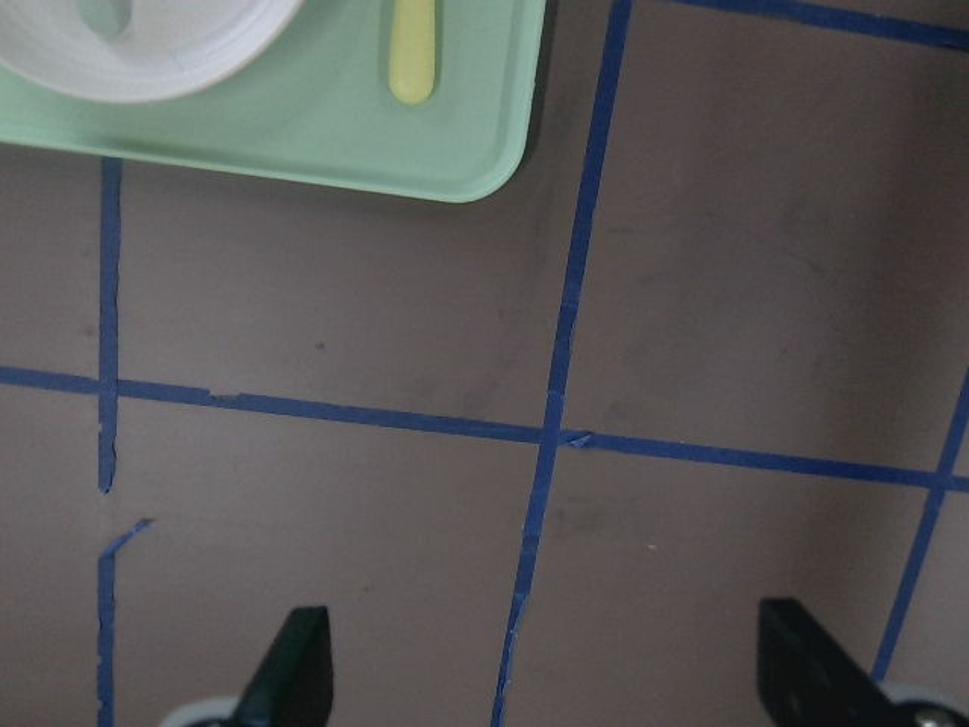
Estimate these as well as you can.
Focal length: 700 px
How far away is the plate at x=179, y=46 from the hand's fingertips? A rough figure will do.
0.32 m.
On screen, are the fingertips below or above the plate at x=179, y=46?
Below.
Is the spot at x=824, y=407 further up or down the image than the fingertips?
Up.
